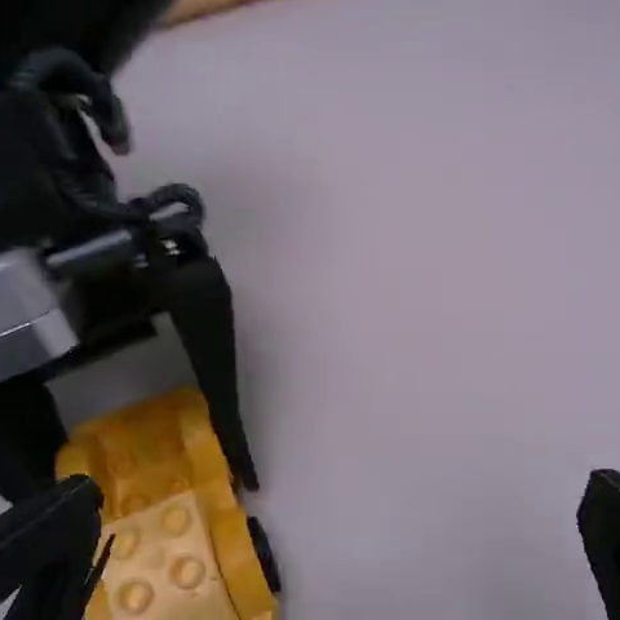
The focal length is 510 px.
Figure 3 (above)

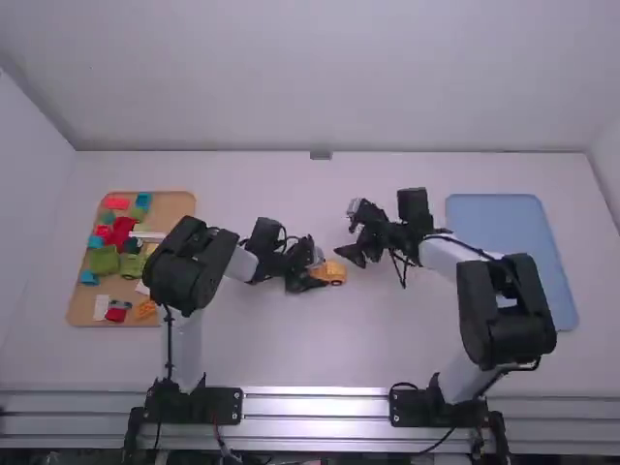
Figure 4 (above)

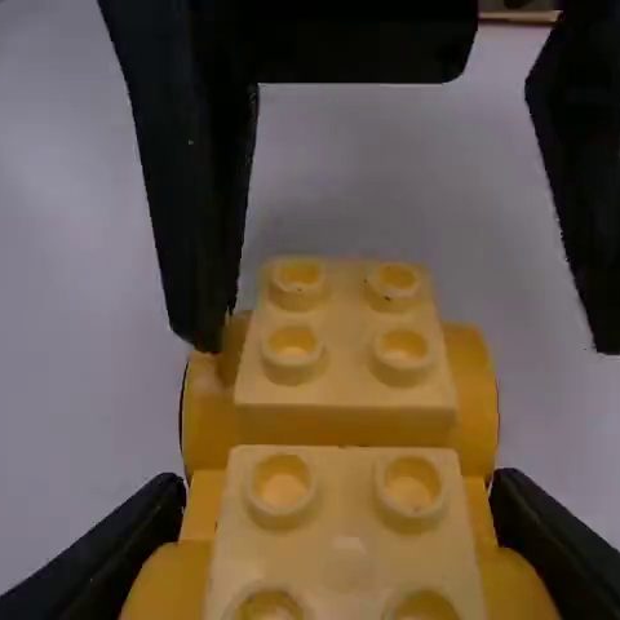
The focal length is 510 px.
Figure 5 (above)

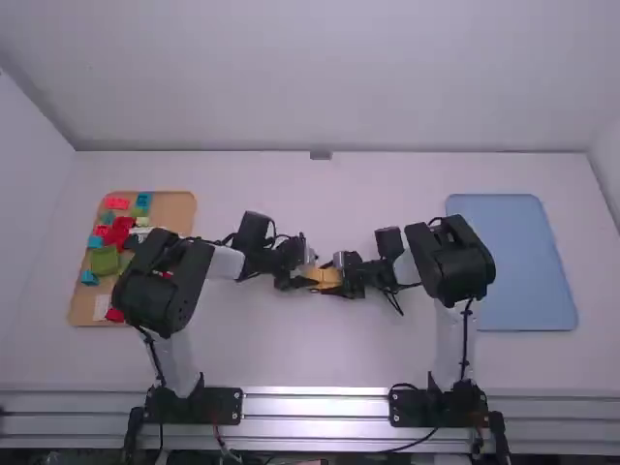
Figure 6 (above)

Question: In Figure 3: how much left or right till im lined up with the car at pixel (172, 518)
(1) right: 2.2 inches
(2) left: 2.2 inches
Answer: (2)

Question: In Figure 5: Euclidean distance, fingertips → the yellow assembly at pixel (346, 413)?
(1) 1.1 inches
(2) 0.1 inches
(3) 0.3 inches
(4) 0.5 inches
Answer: (1)

